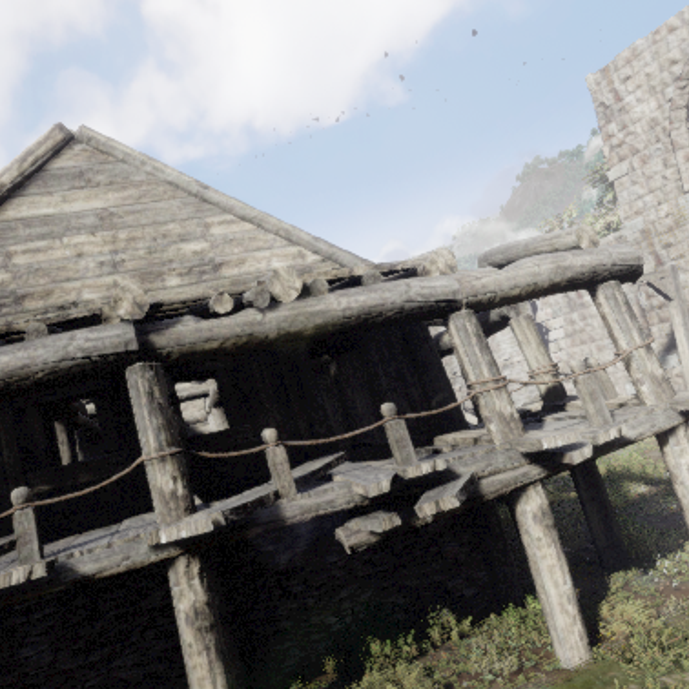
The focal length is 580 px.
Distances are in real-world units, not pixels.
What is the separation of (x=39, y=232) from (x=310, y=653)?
7.49 metres

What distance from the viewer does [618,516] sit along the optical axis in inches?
507

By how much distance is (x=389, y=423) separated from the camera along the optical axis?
23.2 ft

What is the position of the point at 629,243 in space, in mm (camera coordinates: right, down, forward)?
(8574, -2933, 18867)

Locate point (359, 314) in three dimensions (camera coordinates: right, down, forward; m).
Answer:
(0.16, -0.33, 7.35)

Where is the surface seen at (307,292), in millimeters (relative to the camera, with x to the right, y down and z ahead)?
(-503, -622, 7516)

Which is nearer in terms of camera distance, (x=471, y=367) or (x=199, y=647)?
(x=199, y=647)

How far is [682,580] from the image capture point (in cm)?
886

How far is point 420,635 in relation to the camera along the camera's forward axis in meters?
8.09

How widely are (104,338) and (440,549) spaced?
5966 mm

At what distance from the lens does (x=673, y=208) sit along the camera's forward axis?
17687 millimetres

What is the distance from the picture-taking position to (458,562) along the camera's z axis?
906 cm

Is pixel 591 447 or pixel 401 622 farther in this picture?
pixel 401 622

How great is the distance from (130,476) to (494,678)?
5.49 meters

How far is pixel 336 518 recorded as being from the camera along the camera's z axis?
277 inches

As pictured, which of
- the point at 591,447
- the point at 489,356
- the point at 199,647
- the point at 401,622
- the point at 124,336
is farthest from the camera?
the point at 401,622

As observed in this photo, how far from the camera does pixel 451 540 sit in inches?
359

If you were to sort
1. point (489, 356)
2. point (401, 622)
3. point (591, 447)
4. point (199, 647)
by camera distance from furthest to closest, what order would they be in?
1. point (401, 622)
2. point (489, 356)
3. point (591, 447)
4. point (199, 647)

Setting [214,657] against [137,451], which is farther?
[137,451]

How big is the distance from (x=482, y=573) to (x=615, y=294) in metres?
4.63

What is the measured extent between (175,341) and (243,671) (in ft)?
14.9

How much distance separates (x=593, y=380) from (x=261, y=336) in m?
4.41

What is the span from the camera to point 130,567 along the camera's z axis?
5.51 meters
